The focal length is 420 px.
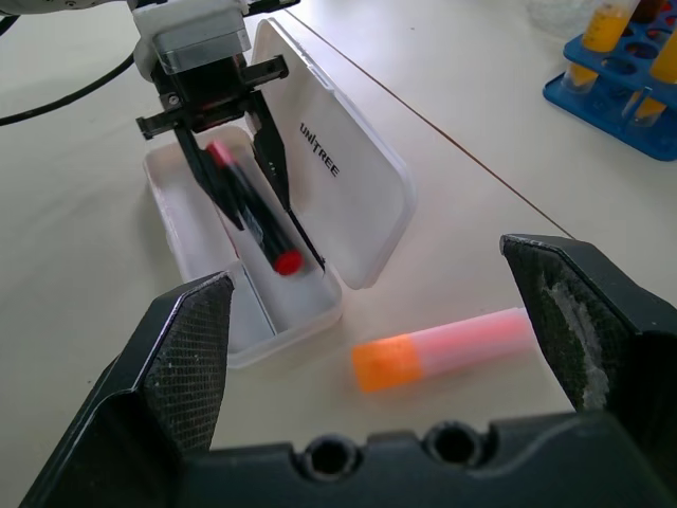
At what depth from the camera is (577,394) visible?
0.236ft

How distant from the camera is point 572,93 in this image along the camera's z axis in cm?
40.7

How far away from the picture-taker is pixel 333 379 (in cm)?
24.6

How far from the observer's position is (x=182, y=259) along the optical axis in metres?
0.285

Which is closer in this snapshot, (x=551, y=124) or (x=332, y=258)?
(x=332, y=258)

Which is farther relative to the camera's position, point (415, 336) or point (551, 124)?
point (551, 124)

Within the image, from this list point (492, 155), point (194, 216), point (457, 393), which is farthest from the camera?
point (492, 155)

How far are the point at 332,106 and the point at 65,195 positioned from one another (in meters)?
0.218

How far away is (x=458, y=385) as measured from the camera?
0.247 m

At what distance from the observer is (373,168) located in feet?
0.755

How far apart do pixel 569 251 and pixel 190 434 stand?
0.074m

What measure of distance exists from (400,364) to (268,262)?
0.112 m

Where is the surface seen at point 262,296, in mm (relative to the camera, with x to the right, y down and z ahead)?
(-46, 28, 274)

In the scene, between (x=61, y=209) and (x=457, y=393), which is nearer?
(x=457, y=393)

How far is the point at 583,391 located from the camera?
0.070 metres

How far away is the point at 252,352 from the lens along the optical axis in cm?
24.9

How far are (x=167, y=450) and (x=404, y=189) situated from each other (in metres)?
0.172

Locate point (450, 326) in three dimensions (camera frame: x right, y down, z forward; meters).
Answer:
(0.074, 0.046, 0.262)

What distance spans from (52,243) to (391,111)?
30.6cm

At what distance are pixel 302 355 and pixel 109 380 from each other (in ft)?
0.649

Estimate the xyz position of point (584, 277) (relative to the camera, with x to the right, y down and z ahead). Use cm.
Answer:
(4.2, 0.4, 6.9)

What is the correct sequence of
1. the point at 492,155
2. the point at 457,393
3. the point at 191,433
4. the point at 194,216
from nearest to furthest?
the point at 191,433
the point at 457,393
the point at 194,216
the point at 492,155

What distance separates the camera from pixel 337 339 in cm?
26.1
